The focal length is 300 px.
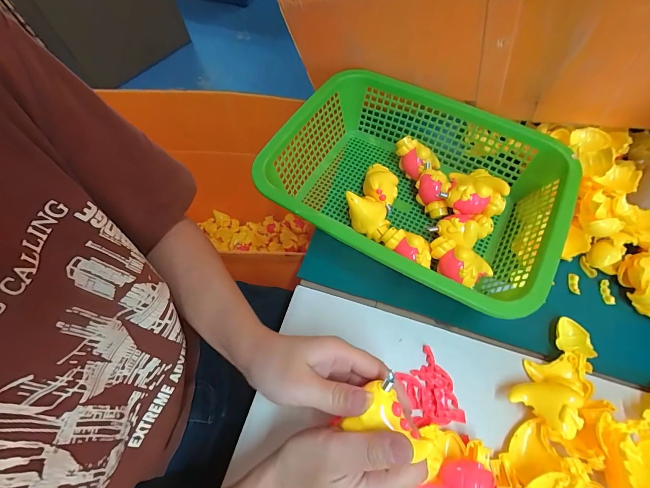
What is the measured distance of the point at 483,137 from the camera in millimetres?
424

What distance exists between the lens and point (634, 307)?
0.369 meters

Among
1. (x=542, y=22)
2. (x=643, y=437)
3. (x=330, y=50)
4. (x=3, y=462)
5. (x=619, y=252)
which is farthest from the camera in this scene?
(x=330, y=50)

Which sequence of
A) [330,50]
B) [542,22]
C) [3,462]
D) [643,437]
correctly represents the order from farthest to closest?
1. [330,50]
2. [542,22]
3. [643,437]
4. [3,462]

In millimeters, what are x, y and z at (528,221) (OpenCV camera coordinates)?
(257, -29, 380)

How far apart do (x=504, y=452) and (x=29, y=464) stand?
384 millimetres

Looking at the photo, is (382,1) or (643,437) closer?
(643,437)

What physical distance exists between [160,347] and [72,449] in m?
0.082

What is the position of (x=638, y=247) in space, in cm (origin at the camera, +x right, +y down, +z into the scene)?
(39.2, 0.4, 37.7)

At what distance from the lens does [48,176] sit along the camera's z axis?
0.607 ft

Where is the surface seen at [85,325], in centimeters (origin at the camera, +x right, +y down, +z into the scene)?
(-17.1, 5.8, 21.4)

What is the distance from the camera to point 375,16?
376 mm

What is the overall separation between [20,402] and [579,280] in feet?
1.843

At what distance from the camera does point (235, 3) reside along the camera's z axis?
185.0 cm

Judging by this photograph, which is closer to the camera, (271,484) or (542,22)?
(271,484)

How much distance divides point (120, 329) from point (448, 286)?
0.962 ft

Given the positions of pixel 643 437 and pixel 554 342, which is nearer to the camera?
pixel 643 437

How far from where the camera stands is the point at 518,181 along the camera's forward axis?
43.0 centimetres

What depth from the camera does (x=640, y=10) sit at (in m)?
0.290

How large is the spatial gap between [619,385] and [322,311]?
342 millimetres

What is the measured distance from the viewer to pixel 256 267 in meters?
0.509

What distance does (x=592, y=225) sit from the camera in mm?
364

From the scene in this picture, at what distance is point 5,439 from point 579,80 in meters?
0.620
